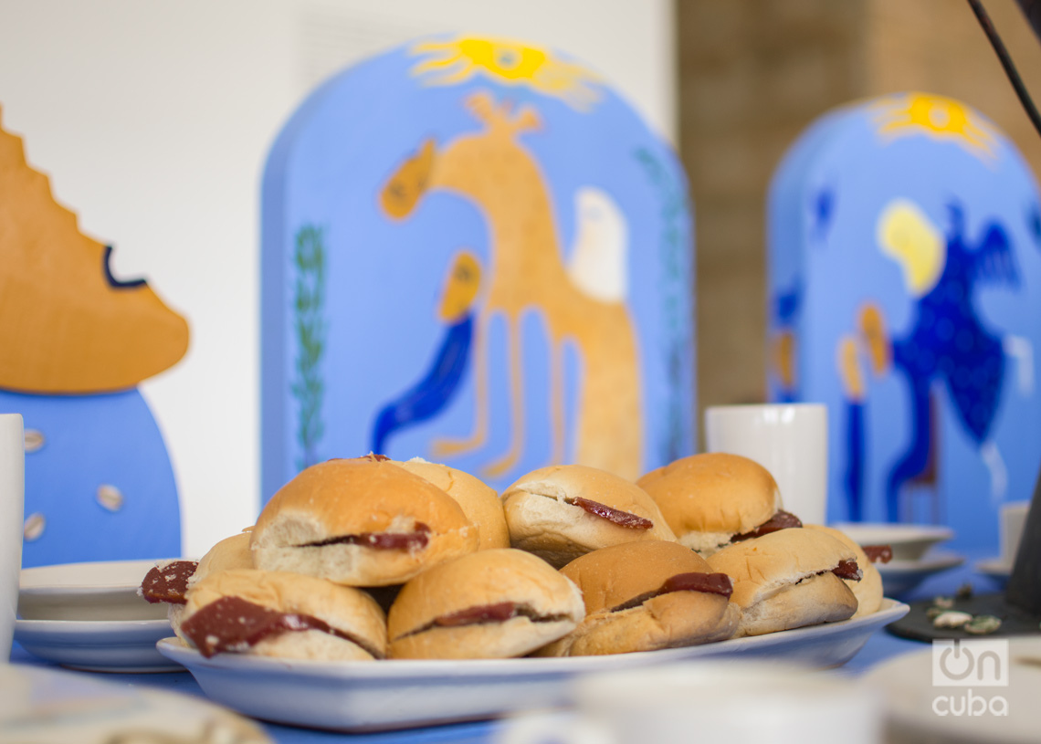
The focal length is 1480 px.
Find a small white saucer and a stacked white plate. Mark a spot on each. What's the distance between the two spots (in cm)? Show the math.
Small white saucer: at (98, 644), depth ≈ 66.2 cm
Stacked white plate: at (91, 617), depth ≈ 69.3 cm
Offset across the image ≈ 1.4 cm
Depth offset = 69.3 - 66.2 = 3.1 cm
Distance = √(offset across the image² + depth offset²) = √(1.4² + 3.1²) = 3.4 cm
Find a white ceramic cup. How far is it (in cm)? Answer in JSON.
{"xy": [779, 448], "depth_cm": 87.1}
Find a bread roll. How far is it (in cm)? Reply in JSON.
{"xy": [359, 525], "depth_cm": 58.3}
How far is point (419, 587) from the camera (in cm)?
58.6
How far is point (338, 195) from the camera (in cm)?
127.4
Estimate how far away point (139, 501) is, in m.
1.12
